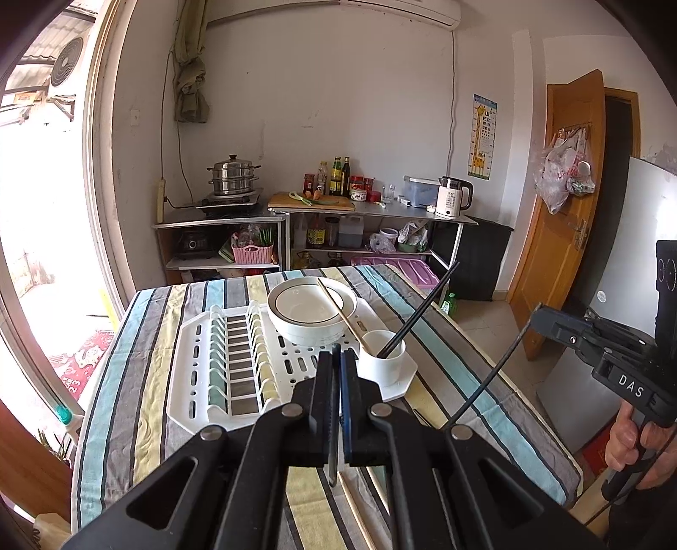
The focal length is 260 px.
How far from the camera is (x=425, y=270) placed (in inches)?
64.44

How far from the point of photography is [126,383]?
0.319m

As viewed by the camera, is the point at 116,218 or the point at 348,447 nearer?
the point at 348,447

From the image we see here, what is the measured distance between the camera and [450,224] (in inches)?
63.11

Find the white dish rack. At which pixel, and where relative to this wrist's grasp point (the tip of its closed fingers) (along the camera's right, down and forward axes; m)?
[203, 372], offset (-0.209, 0.096, 0.234)

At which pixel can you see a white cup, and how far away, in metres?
(381,355), 0.381 metres

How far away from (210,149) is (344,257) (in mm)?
1178

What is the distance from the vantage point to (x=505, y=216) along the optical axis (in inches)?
69.48

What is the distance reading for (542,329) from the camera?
14.0 centimetres

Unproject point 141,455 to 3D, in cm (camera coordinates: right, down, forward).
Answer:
(-26.0, 22.2, 22.3)

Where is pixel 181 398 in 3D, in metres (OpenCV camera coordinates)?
(-0.226, 0.158, 0.312)

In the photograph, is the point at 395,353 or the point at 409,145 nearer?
the point at 395,353

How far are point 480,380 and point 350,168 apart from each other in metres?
1.517

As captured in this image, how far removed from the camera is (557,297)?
3.822ft

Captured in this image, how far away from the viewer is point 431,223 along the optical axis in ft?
5.704

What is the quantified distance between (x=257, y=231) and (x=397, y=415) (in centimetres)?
134.8

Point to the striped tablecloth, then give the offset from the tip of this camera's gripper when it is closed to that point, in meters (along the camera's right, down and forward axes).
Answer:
[143, 380], offset (-0.322, 0.117, 0.203)

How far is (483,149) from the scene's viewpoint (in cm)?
154.9

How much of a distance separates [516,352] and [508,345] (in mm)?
86

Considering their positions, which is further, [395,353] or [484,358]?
[484,358]

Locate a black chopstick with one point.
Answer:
(333, 445)
